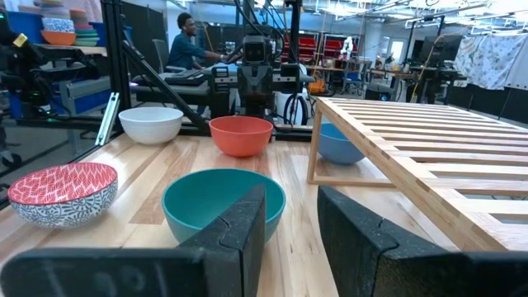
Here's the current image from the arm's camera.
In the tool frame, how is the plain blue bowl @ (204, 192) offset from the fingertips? Left by 10.2 cm; down by 13.2 cm; forward by 23.6 cm
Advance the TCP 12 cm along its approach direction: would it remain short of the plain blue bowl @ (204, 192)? Yes
